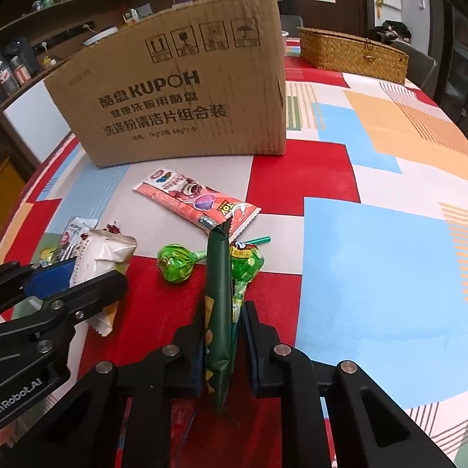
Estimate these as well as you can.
Pushing the green lollipop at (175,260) to the dark green snack bag at (219,277) moves it, in depth from the camera, closer
Pushing the dark green snack bag at (219,277) to the cardboard box at (190,80) moves it, in depth from the camera, farther
